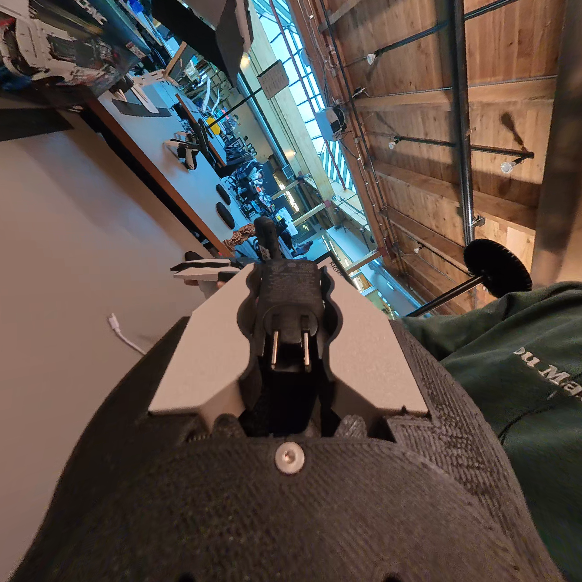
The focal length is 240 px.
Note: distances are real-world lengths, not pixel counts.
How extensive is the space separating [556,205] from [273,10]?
543.6 centimetres

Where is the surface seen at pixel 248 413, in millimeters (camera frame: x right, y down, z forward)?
(-18, 52, 103)

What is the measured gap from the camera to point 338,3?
3.73 metres

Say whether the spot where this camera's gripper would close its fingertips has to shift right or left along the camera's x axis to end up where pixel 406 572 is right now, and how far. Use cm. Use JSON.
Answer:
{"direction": "right", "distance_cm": 1.8}

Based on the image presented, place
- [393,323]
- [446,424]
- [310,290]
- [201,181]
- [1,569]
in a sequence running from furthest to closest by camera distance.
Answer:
[201,181]
[1,569]
[310,290]
[393,323]
[446,424]

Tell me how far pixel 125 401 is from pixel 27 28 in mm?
633

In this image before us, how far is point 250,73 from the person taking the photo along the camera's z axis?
15.441 feet

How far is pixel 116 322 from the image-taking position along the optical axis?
402 mm

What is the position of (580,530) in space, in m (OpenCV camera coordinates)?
(0.229, 0.190, 0.193)

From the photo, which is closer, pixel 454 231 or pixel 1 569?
pixel 1 569

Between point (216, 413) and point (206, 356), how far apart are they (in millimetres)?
19

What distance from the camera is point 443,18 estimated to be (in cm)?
246.6

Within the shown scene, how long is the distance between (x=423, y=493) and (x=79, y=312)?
0.46 meters

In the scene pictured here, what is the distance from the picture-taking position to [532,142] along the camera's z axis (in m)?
2.35

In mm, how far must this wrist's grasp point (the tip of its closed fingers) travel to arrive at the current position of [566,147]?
2462

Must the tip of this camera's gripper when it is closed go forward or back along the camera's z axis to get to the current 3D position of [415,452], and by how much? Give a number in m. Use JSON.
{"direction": "back", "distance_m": 0.098}

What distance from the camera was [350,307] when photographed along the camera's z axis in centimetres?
10.0

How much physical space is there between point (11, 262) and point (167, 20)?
0.67 m

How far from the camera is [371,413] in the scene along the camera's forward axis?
0.208ft

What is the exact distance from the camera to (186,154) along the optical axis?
1.09 metres

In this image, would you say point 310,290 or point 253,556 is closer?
point 253,556

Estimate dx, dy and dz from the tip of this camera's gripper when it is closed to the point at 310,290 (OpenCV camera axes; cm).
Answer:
(1.0, 1.4, -2.9)

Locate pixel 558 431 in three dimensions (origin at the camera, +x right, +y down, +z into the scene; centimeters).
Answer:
(26.2, 13.8, 23.9)

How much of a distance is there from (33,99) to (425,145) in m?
4.57

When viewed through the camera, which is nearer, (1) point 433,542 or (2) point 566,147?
(1) point 433,542

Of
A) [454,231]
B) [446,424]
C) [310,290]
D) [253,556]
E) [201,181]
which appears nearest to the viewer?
[253,556]

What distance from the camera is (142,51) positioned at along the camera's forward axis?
1.999 feet
